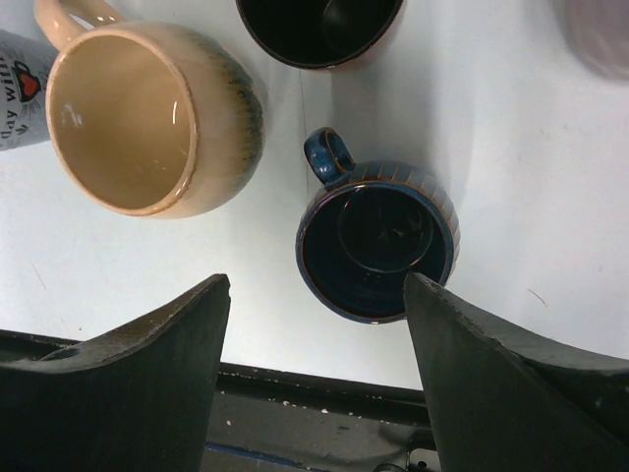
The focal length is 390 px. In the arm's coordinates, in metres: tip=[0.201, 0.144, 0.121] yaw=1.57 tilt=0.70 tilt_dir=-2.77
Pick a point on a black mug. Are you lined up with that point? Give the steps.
Black mug: at (305, 33)
Going straight down, the gripper lands at: (364, 228)
Error right in the picture ≈ -0.027 m
Error up in the picture ≈ 0.107 m
Picture right, in the arm's axes = (cos(yaw), sin(yaw)) = (cos(1.57), sin(1.57)) = (0.001, 1.000)
Picture up, in the arm's axes = (-sin(yaw), cos(yaw)) = (-1.000, 0.001)
Move = error right × picture right + error up × picture up = -0.027 × (0.001, 1.000) + 0.107 × (-1.000, 0.001) = (-0.107, -0.027) m
Target = tip + move = (0.201, 0.144) + (-0.107, -0.027) = (0.094, 0.117) m
Distance to move = √((-0.107)² + (-0.027)²) = 0.110 m
Lined up (within 0.02 m)? 0.110 ≥ 0.02, so no
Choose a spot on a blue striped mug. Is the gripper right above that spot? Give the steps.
Blue striped mug: at (380, 221)
Going straight down, the gripper lands at: (364, 228)
Error right in the picture ≈ 0.009 m
Error up in the picture ≈ 0.005 m
Picture right, in the arm's axes = (cos(yaw), sin(yaw)) = (cos(1.57), sin(1.57)) = (0.001, 1.000)
Picture up, in the arm's axes = (-sin(yaw), cos(yaw)) = (-1.000, 0.001)
Move = error right × picture right + error up × picture up = 0.009 × (0.001, 1.000) + 0.005 × (-1.000, 0.001) = (-0.005, 0.009) m
Target = tip + move = (0.201, 0.144) + (-0.005, 0.009) = (0.196, 0.153) m
Distance to move = √((-0.005)² + 0.009²) = 0.010 m
Lined up (within 0.02 m)? 0.010 < 0.02, so yes
